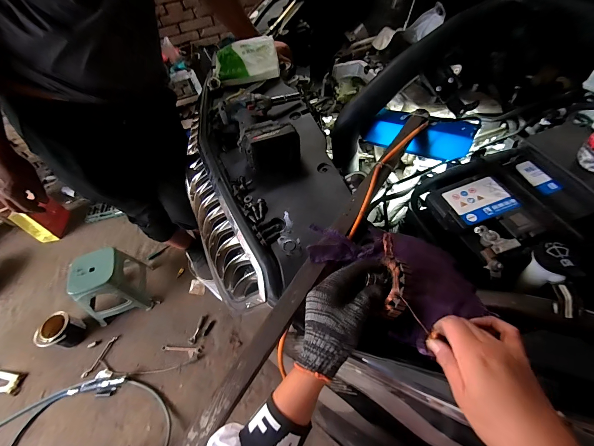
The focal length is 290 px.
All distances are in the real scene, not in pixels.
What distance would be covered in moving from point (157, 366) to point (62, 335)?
0.547 metres

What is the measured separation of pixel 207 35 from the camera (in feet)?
7.084

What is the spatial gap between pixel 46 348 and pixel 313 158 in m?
1.864

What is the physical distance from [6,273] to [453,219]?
2.710 meters

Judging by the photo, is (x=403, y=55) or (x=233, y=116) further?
(x=233, y=116)

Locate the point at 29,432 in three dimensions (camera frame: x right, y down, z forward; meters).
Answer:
(-1.257, 0.987, 1.369)

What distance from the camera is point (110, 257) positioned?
5.111 feet

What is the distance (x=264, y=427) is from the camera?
0.326m

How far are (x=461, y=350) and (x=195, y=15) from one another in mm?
2539

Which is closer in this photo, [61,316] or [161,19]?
[61,316]

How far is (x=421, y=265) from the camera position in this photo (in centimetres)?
42.6

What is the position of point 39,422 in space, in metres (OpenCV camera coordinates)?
(-1.230, 0.949, 1.388)

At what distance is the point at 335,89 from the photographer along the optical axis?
1.089m

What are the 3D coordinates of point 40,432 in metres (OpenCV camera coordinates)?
(-1.197, 0.978, 1.356)

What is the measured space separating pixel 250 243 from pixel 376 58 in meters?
0.782

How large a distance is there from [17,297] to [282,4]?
2326 mm

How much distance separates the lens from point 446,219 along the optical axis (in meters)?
0.512

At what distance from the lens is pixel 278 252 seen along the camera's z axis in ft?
1.672

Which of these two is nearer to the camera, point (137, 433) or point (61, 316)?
point (137, 433)

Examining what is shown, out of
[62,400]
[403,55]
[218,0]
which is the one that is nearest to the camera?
[403,55]

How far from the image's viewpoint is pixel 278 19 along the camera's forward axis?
108.1 centimetres

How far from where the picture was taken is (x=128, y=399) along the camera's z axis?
1.408 metres

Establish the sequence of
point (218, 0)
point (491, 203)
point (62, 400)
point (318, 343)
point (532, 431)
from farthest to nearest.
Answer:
point (62, 400) > point (218, 0) > point (491, 203) > point (318, 343) > point (532, 431)
